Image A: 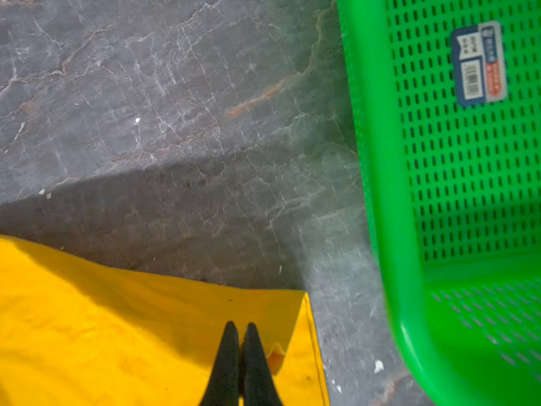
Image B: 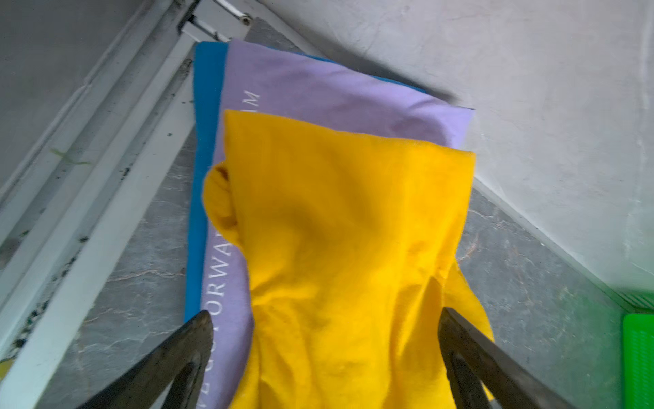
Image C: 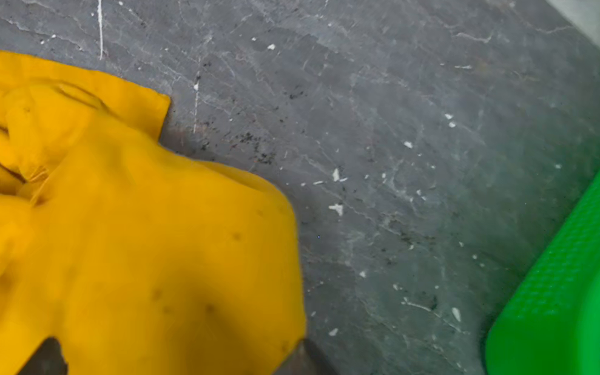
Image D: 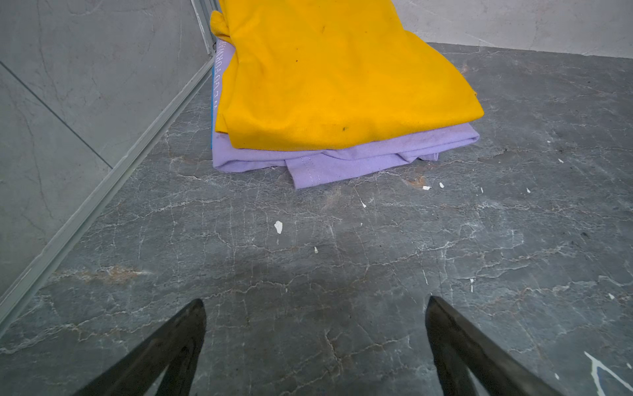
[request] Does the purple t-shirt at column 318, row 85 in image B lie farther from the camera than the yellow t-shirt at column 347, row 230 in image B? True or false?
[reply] true
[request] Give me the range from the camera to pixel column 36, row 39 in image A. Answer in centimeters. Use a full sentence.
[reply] The depth of pixel column 36, row 39 in image A is 18.0 cm.
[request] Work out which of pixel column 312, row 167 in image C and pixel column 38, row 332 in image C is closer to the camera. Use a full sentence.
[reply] Between pixel column 312, row 167 in image C and pixel column 38, row 332 in image C, the lens is nearest to pixel column 38, row 332 in image C.
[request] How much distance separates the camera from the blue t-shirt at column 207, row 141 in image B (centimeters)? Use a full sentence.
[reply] The scene depth at the blue t-shirt at column 207, row 141 in image B is 14.2 cm.
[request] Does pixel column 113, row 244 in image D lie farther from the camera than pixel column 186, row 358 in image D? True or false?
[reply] true
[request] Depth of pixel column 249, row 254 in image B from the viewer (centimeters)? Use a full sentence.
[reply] The z-distance from the camera to pixel column 249, row 254 in image B is 11.2 cm.
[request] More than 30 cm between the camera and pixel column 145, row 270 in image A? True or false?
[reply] false
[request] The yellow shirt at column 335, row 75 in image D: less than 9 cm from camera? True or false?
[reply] false
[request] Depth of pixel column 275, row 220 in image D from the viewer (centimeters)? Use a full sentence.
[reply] Looking through the camera, pixel column 275, row 220 in image D is about 17.8 cm away.
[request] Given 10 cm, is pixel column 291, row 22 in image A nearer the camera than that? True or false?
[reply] false
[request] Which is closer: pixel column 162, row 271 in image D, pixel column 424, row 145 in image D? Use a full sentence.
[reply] Between pixel column 162, row 271 in image D and pixel column 424, row 145 in image D, the one that comes first in depth is pixel column 162, row 271 in image D.
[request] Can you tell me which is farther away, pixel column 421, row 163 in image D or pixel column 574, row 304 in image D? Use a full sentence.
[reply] From the camera's viewpoint, the farther of pixel column 421, row 163 in image D and pixel column 574, row 304 in image D is pixel column 421, row 163 in image D.
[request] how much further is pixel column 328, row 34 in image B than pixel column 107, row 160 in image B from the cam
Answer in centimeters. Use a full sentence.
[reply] Relative to pixel column 107, row 160 in image B, pixel column 328, row 34 in image B is further back by 6.3 cm.
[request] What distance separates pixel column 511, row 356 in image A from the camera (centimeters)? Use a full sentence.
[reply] From the lens, pixel column 511, row 356 in image A is about 13.3 cm away.
